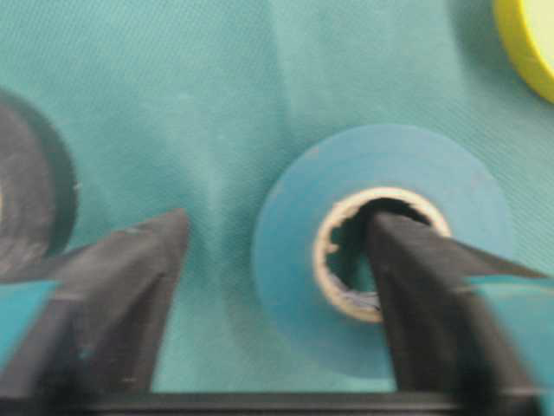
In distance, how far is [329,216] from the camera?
0.480 ft

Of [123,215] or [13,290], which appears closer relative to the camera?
[13,290]

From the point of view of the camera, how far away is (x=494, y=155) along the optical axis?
160 millimetres

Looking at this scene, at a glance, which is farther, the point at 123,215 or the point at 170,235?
the point at 123,215

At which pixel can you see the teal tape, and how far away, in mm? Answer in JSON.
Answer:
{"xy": [290, 234], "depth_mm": 147}

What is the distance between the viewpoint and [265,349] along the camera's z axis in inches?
6.68

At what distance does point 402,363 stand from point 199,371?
0.070 m

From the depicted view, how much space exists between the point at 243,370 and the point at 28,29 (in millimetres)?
119

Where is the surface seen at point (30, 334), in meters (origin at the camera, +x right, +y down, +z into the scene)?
(-0.038, 0.021, 0.088)

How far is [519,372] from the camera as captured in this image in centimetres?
7.9

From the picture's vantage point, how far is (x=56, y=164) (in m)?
0.150

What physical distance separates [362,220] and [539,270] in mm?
58

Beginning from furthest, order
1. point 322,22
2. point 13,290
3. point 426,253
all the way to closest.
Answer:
point 322,22
point 426,253
point 13,290

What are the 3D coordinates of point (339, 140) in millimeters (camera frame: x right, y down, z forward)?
(18, -16, 143)

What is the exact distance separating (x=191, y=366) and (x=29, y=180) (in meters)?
0.073

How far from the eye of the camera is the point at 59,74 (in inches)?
6.21

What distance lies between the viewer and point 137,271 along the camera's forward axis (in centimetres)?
11.2

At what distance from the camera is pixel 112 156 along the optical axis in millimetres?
161
